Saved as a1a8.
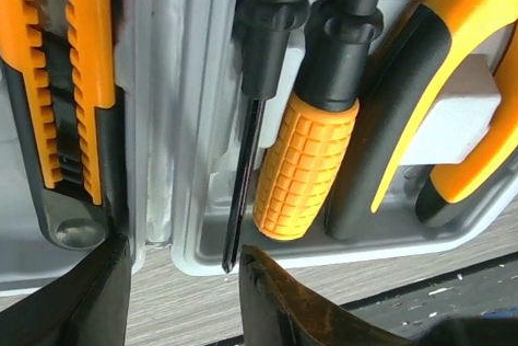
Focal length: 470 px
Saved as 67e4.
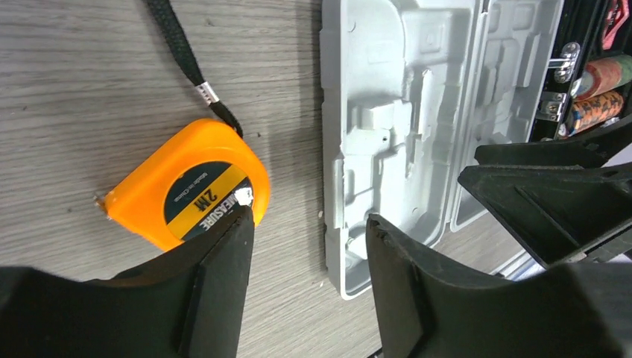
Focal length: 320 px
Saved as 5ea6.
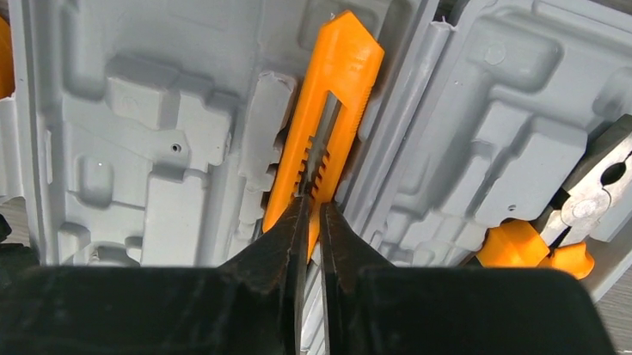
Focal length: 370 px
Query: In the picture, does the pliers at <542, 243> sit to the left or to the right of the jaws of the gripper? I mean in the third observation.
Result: Right.
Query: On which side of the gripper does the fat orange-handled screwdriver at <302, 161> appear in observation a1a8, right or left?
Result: Right.
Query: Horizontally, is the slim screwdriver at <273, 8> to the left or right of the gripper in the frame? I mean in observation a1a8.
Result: Right.
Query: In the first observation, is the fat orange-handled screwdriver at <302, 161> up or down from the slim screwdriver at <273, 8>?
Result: Down.
